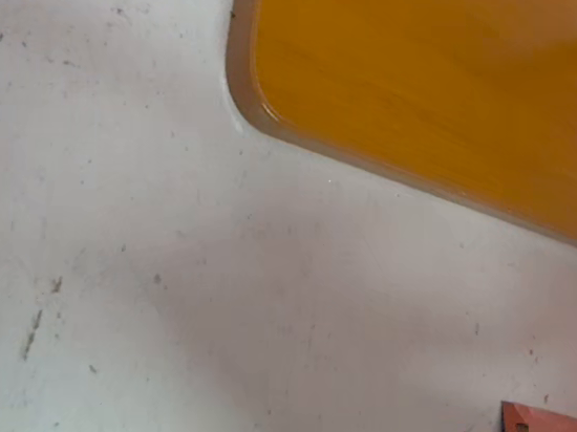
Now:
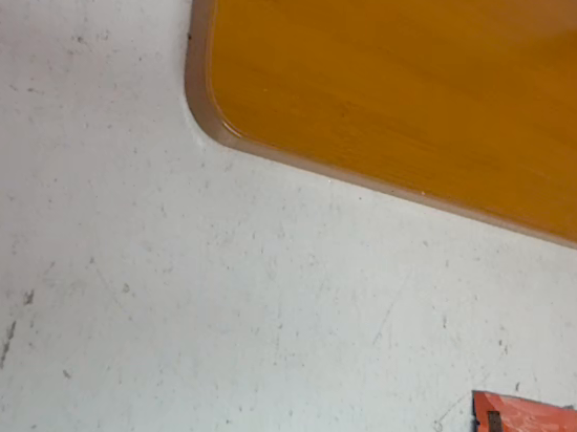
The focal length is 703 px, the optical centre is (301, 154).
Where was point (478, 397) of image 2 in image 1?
[508, 409]
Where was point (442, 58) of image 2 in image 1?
[487, 52]
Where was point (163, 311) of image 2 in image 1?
[194, 306]
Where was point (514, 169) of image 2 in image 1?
[554, 172]
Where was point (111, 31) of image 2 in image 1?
[152, 5]
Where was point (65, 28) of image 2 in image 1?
out of view
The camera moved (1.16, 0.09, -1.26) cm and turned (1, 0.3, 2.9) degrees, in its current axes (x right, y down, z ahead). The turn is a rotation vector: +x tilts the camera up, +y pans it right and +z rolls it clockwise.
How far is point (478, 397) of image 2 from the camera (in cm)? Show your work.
Match in image 1: (508, 409)
Lens distortion: small, but non-square pixels can throw off triangulation
Depth ≈ 28.1 cm
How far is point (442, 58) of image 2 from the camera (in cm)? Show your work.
Match in image 1: (487, 52)
Lens distortion: small, but non-square pixels can throw off triangulation
Depth ≈ 28.6 cm
